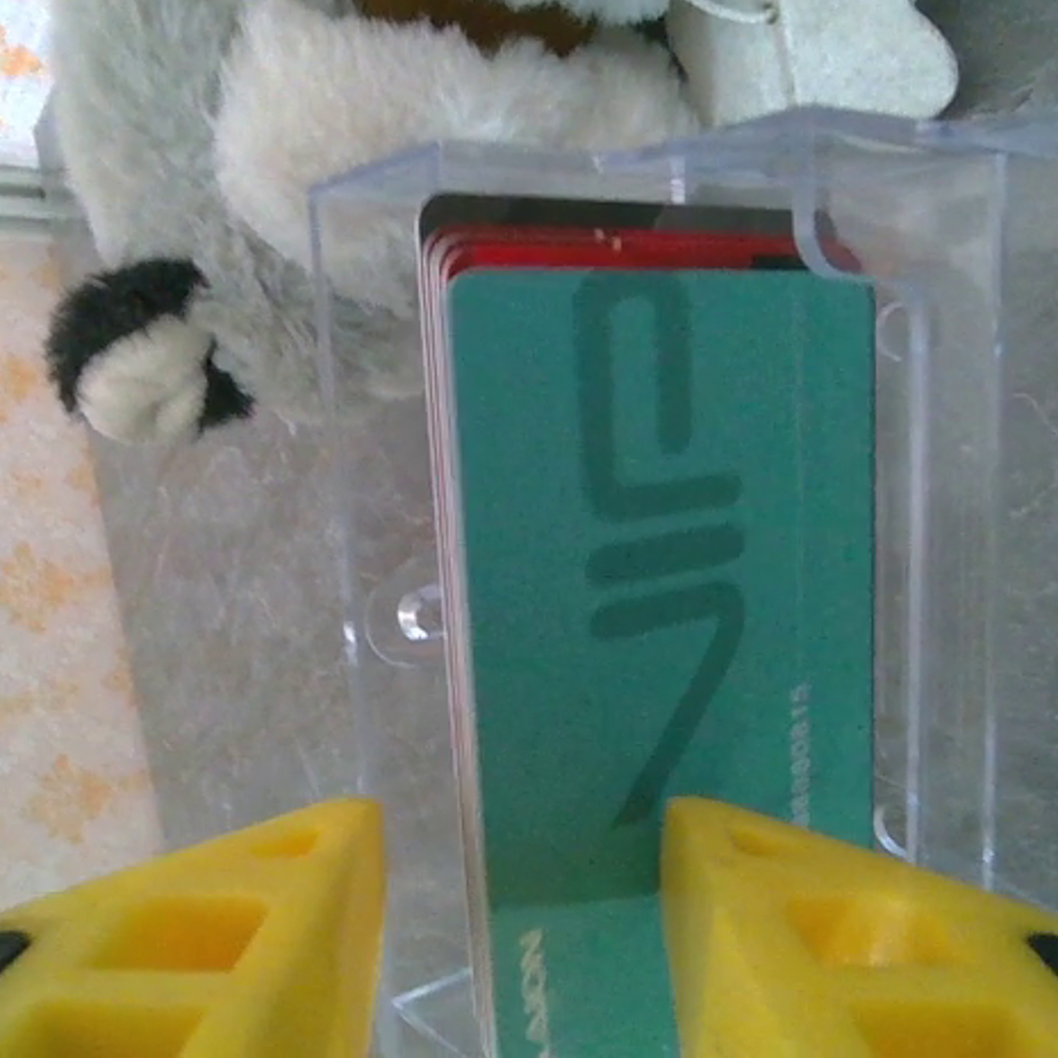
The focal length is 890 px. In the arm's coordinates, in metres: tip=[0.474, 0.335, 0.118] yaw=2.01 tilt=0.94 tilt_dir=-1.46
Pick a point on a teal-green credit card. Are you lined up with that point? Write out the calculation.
Teal-green credit card: pixel (660, 431)
Going straight down, the gripper lands at: (524, 839)
Gap right in the picture ≈ 0.007 m
Gap up in the picture ≈ 0.042 m
Picture right, in the arm's axes = (cos(yaw), sin(yaw)) = (cos(2.01), sin(2.01)) = (-0.425, 0.905)
Picture up, in the arm's axes = (-sin(yaw), cos(yaw)) = (-0.905, -0.425)
Move = gap right × picture right + gap up × picture up = 0.007 × (-0.425, 0.905) + 0.042 × (-0.905, -0.425) = (-0.041, -0.012) m
Target = tip + move = (0.474, 0.335) + (-0.041, -0.012) = (0.433, 0.323) m
Length of the move = √((-0.041)² + (-0.012)²) = 0.043 m
Lined up (within 0.02 m)? 0.043 ≥ 0.02, so no
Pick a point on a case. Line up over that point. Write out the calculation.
Case: pixel (1050, 262)
Going straight down, the gripper lands at: (524, 839)
Gap right in the picture ≈ 0.008 m
Gap up in the picture ≈ 0.062 m
Picture right, in the arm's axes = (cos(yaw), sin(yaw)) = (cos(2.01), sin(2.01)) = (-0.425, 0.905)
Picture up, in the arm's axes = (-sin(yaw), cos(yaw)) = (-0.905, -0.425)
Move = gap right × picture right + gap up × picture up = 0.008 × (-0.425, 0.905) + 0.062 × (-0.905, -0.425) = (-0.060, -0.019) m
Target = tip + move = (0.474, 0.335) + (-0.060, -0.019) = (0.414, 0.316) m
Length of the move = √((-0.060)² + (-0.019)²) = 0.063 m
Lined up already (within 0.02 m)? 0.063 ≥ 0.02, so no
